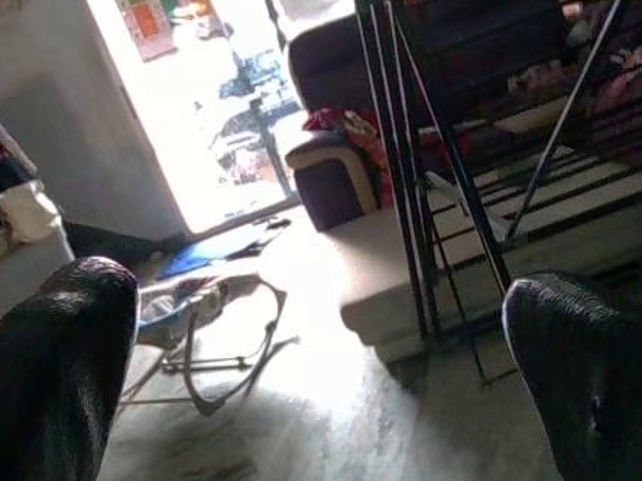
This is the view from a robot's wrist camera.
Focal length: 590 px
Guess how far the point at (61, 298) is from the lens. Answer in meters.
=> Around 0.078 meters
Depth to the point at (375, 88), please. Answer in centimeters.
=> Around 92.2 centimeters
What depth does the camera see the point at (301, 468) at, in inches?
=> Around 48.5 inches
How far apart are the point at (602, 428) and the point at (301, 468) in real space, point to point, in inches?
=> Around 49.1 inches
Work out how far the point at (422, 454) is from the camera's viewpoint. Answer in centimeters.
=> Around 117.3 centimeters
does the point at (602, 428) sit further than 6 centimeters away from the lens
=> Yep
